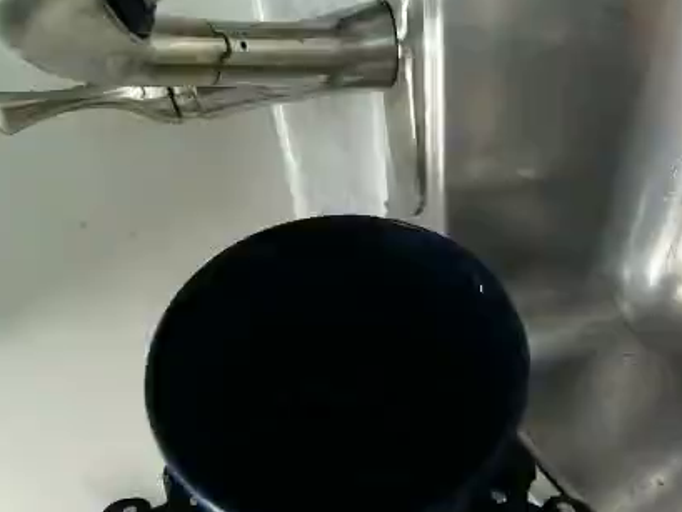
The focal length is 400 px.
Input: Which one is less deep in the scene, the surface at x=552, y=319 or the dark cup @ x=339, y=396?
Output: The dark cup @ x=339, y=396.
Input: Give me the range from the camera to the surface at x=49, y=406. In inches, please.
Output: 17.7 inches.
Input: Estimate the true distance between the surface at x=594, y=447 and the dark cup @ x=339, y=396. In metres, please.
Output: 0.233 metres.
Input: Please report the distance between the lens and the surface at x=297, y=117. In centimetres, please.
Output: 40.3 centimetres.
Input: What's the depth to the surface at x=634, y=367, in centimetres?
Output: 30.7 centimetres.
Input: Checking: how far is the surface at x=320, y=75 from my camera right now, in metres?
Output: 0.292 metres.
